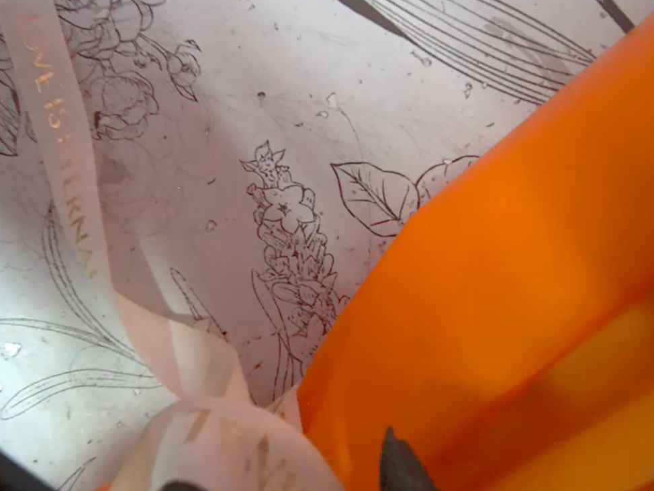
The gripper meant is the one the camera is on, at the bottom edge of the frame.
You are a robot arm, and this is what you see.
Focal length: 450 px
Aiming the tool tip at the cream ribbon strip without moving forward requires 15 millimeters left and 8 millimeters up.
